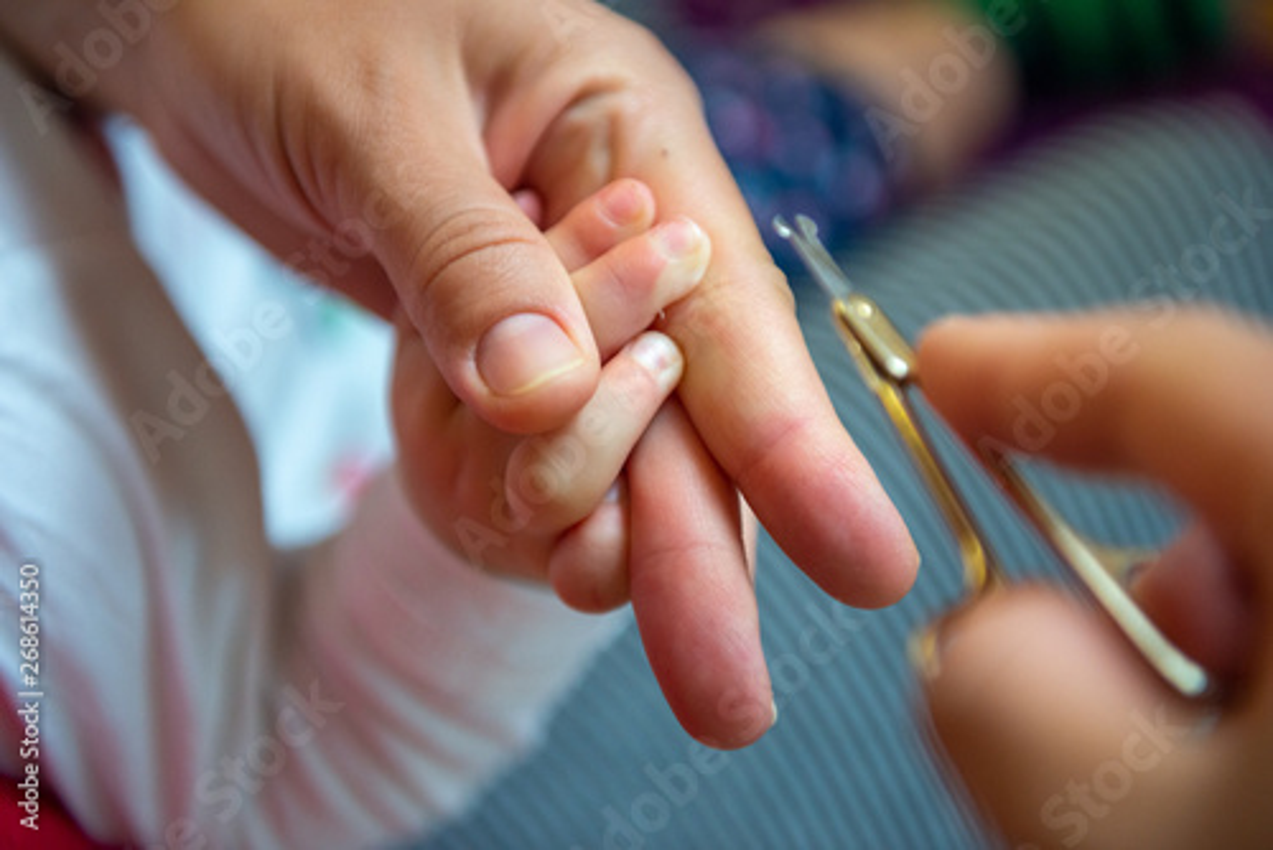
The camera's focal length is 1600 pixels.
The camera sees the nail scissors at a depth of 19 cm.
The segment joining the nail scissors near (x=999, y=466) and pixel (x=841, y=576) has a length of 2 cm.
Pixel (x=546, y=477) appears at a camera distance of 20 cm.
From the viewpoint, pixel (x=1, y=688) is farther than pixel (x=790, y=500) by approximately 5 cm.
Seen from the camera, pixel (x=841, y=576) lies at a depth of 19 cm.
